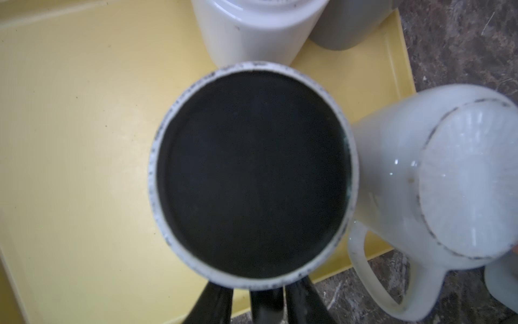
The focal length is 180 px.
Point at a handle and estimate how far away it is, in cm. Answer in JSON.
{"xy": [264, 308], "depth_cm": 7.0}
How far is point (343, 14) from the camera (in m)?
0.13
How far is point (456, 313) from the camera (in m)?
0.20
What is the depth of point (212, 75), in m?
0.06
